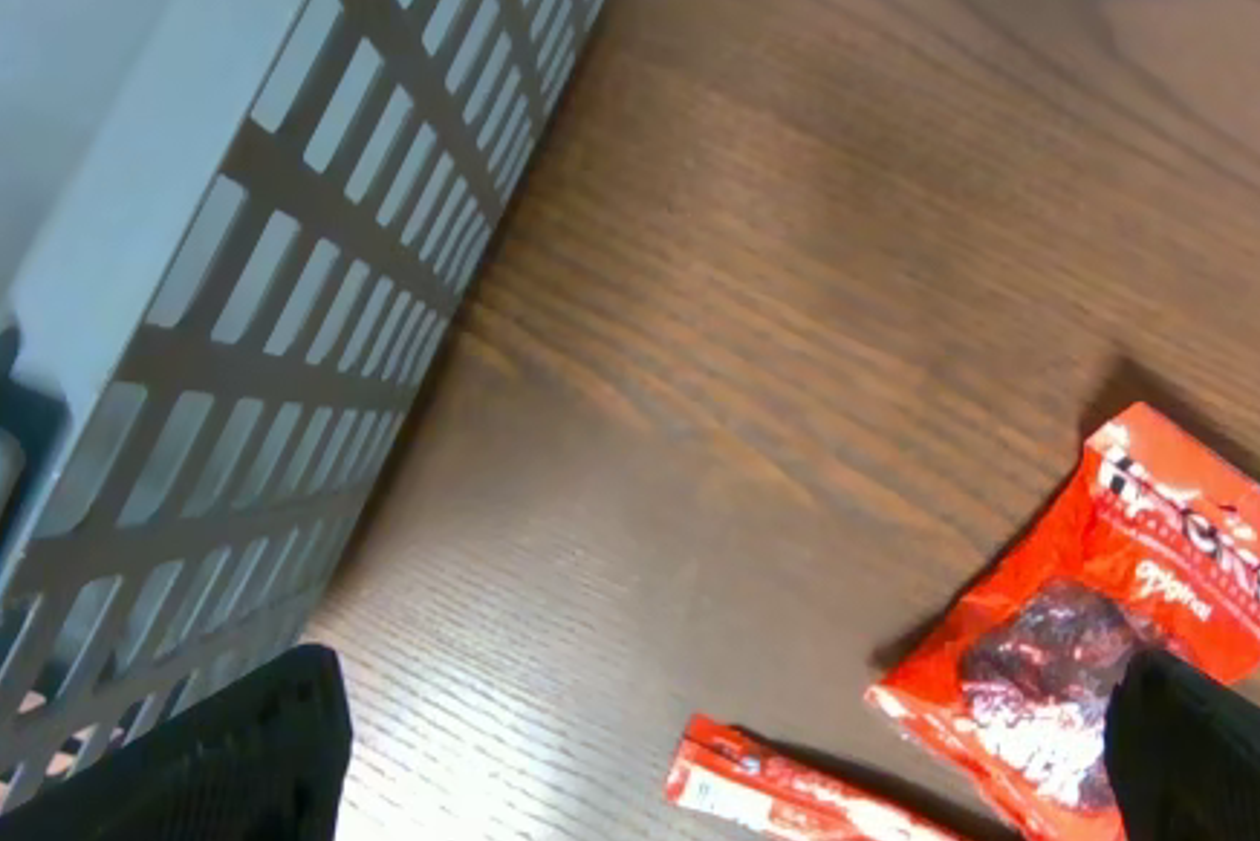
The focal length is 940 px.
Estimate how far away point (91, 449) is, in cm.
14.3
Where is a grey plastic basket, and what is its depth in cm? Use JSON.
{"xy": [209, 443], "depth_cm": 18.2}
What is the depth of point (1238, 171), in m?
0.398
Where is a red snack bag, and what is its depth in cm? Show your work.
Location: (1166, 559)
Edges: (982, 790), (1247, 481)
Apparent size = sqrt((1247 - 982)**2 + (790 - 481)**2) = 407 px
Real size ~ 15.4 cm
Depth = focal length * real size / apparent size = 940 * 15.4 / 407 = 35.6 cm
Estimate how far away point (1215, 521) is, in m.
0.352
